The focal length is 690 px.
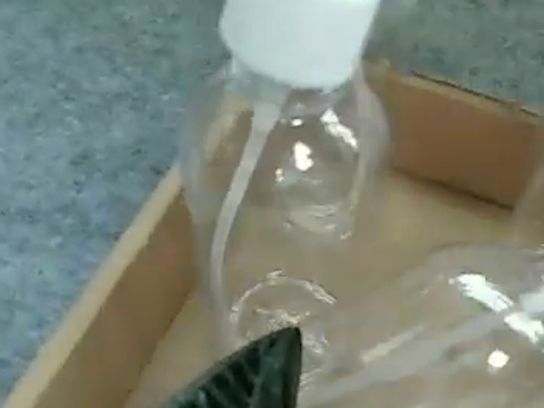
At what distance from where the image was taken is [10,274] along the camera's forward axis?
218mm

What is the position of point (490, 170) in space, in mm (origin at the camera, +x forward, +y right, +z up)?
(223, 72, 11)

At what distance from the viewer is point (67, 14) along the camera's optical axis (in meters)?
0.292

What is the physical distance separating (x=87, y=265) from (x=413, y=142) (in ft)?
0.360

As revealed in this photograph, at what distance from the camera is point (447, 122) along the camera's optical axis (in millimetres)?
219

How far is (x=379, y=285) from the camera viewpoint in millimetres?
210

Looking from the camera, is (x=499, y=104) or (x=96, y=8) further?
(x=96, y=8)

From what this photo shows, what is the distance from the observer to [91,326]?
162 millimetres

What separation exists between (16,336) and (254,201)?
0.101 m

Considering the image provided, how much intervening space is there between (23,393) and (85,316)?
0.020 meters

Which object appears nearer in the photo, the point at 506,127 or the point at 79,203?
the point at 506,127

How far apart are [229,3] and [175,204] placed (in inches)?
3.15

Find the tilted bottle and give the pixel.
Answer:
(521, 373)

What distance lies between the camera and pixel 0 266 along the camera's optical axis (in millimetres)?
220

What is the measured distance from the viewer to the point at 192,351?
199mm

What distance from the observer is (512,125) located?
20.8cm

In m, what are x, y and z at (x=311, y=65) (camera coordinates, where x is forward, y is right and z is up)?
(0.111, 0.006, 0.022)

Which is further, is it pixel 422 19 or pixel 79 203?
pixel 422 19
